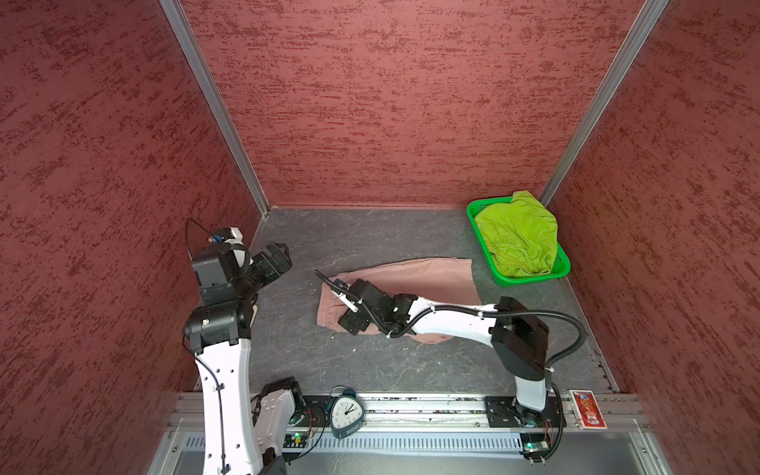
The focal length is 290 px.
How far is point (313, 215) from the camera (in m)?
1.23
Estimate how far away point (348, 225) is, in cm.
118.1
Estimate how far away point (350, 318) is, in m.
0.74
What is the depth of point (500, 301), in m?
0.51
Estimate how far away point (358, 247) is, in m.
1.11
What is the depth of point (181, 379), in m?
0.78
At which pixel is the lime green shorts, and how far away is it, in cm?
(515, 234), 108.8 cm
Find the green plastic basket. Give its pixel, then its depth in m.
(474, 208), 1.130 m
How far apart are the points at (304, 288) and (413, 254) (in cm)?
40.9
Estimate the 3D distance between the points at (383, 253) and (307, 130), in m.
0.51
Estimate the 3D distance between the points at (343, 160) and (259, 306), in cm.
59.0
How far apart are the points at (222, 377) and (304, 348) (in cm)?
47.7
